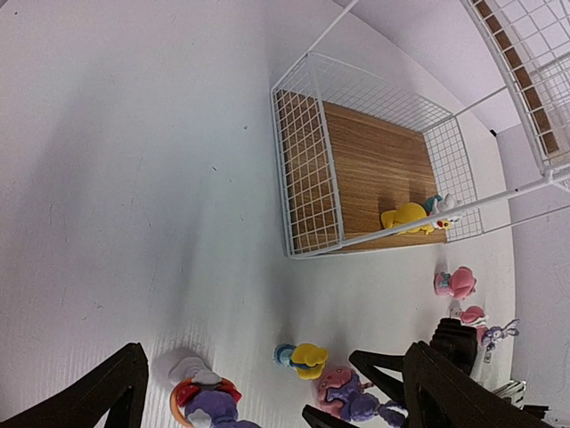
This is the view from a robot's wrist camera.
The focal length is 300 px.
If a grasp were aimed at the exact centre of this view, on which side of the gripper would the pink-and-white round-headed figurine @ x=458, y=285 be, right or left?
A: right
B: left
A
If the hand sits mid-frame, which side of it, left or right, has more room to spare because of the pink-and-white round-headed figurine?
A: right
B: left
B
